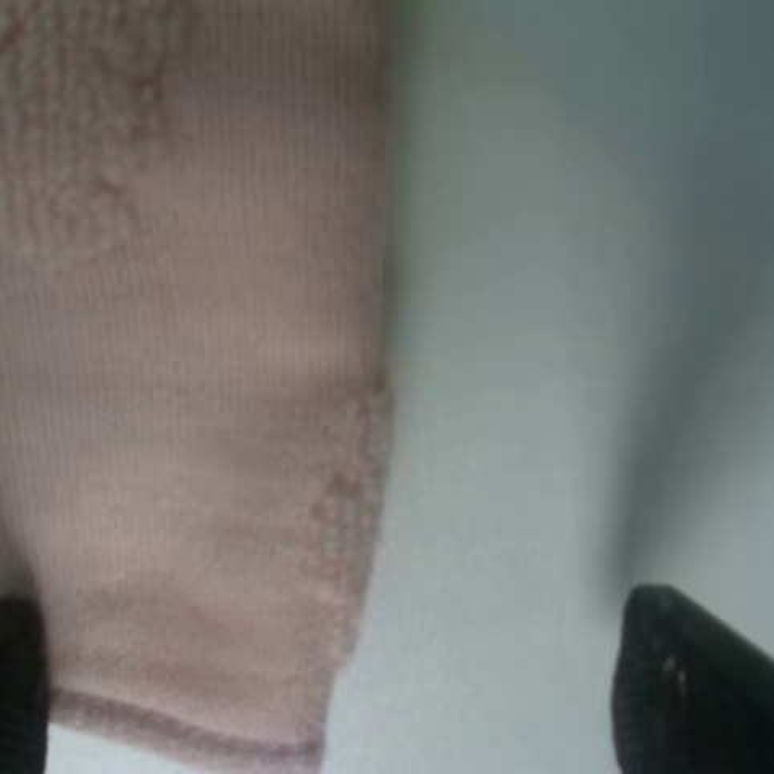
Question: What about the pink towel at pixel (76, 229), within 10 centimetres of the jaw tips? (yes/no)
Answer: yes

